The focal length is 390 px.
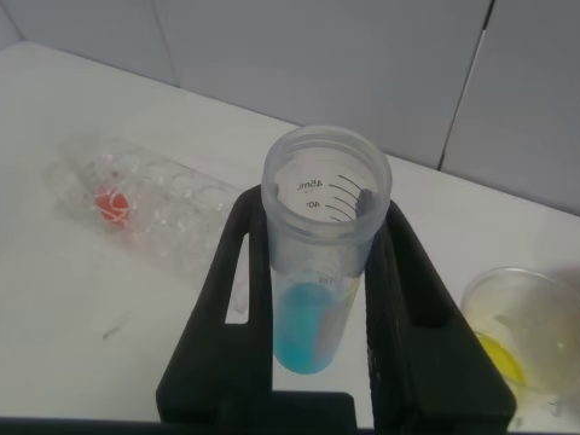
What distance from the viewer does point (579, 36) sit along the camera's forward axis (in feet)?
0.988

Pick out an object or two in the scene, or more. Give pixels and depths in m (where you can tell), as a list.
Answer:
- blue tube (315, 253): 0.104 m
- beaker (528, 332)

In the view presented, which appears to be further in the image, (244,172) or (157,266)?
(244,172)

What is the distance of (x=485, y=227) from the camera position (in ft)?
1.326

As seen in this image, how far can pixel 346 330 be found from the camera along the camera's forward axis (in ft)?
1.144

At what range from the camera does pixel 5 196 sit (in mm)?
494

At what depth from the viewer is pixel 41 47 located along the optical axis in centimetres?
74.2

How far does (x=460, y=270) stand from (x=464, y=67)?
189 mm

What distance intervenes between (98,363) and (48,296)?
0.335 feet

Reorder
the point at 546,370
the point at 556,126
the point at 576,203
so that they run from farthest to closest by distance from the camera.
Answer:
1. the point at 576,203
2. the point at 556,126
3. the point at 546,370

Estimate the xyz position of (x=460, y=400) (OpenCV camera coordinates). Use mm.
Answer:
(29, 31, 66)

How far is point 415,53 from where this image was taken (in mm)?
377

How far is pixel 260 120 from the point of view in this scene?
0.546 metres

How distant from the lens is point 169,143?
1.748 ft

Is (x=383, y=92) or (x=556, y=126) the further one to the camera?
(x=383, y=92)

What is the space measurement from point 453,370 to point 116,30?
0.666 m

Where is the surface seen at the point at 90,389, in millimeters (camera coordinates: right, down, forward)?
(-172, 148, 331)
